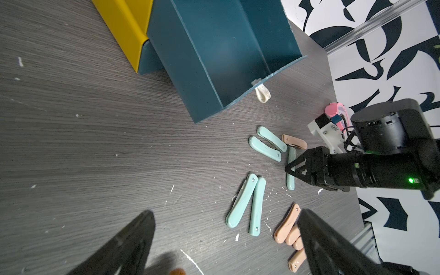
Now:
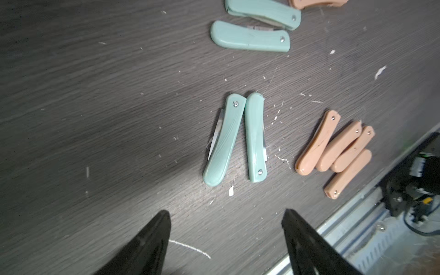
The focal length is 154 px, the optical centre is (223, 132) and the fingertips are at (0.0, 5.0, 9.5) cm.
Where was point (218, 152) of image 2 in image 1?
[239, 205]
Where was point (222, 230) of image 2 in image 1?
[225, 268]
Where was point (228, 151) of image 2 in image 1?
[244, 206]
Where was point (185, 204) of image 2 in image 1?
[210, 235]
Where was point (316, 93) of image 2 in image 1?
[289, 190]
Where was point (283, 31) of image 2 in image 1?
[278, 151]
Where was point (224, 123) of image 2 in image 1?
[245, 188]
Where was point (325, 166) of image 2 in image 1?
[291, 242]
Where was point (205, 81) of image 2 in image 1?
[241, 161]
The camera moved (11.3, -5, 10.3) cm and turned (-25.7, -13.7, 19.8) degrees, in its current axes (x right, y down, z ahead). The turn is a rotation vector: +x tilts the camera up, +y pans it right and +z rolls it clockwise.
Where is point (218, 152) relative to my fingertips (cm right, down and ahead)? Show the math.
Match in image 1: (239, 205)
Lens distortion: small
Corrected for the turn = (239, 205) rotated by (25.7, 13.7, -19.8) degrees = (287, 119)
Disparity in x = 287 − 218 = 69 px
Pixels from centre = 287 − 223 = 64 px
Depth = (focal length × move right − pixels from centre × move ahead) ÷ disparity = (154 × 11.3 − 64 × 10.3) ÷ 69 = (1740.2 − 659.2) ÷ 69 = 1081 ÷ 69 = 15.7 cm
Right of the camera = (x − centre x) × depth ÷ focal length = (218 − 223) × 15.7 ÷ 154 = -0.5 cm
Down from the camera = (y − centre y) × depth ÷ focal length = (152 − 132) × 15.7 ÷ 154 = 2.0 cm
From the fingertips = (right, down, depth) − fingertips = (-0.5, 2.0, 15.7) − (0.0, 5.0, 9.5) = (-0.5, -3.0, 6.2) cm
Between the fingers? no
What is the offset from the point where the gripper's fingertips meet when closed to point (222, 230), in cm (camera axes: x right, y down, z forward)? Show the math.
Match in image 1: (225, 268)
Lens distortion: small
Corrected for the turn = (225, 268) rotated by (25.7, 13.7, -19.8) degrees = (286, 168)
Disparity in x = 286 − 222 = 64 px
Pixels from centre = 286 − 223 = 63 px
Depth = (focal length × move right − pixels from centre × move ahead) ÷ disparity = (154 × 11.3 − 63 × 10.3) ÷ 64 = (1740.2 − 648.9) ÷ 64 = 1091.3 ÷ 64 = 17.1 cm
Right of the camera ≈ -0.2 cm
Down from the camera ≈ 10.2 cm
From the fingertips = (right, down, depth) − fingertips = (-0.2, 10.2, 17.1) − (0.0, 5.0, 9.5) = (-0.2, 5.2, 7.6) cm
Between the fingers? no
